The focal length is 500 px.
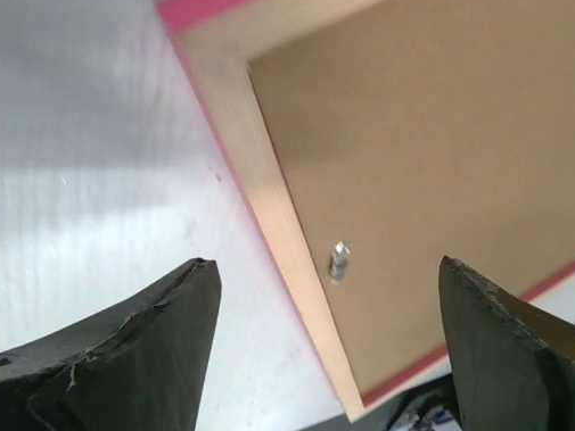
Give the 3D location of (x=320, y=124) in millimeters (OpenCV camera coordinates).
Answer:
(11, -33, 173)

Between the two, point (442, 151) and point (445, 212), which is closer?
point (442, 151)

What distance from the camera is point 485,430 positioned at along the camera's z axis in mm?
98

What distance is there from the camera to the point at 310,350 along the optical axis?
30.9 centimetres

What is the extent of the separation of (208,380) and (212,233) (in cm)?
11.3

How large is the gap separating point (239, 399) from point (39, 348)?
244 mm

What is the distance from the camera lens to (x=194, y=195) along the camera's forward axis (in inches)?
7.21

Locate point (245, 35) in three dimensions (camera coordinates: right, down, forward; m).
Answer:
(-0.013, -0.051, 0.138)

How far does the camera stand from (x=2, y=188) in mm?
149

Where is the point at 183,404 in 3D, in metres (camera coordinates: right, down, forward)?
(-0.024, 0.044, 0.115)

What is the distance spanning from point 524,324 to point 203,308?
0.079 metres

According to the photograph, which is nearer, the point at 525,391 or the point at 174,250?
the point at 525,391

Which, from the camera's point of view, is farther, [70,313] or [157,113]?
[70,313]

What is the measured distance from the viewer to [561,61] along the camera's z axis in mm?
210

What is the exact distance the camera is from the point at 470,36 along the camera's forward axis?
176 mm

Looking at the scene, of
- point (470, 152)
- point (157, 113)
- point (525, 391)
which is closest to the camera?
point (525, 391)

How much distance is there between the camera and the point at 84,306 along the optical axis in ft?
0.642

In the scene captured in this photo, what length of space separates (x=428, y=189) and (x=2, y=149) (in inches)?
6.77

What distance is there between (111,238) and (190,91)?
63 mm

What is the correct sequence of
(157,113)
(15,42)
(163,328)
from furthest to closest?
(157,113)
(15,42)
(163,328)

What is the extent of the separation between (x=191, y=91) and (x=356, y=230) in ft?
0.343

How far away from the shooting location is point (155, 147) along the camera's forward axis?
0.162m

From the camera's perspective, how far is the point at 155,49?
141 mm
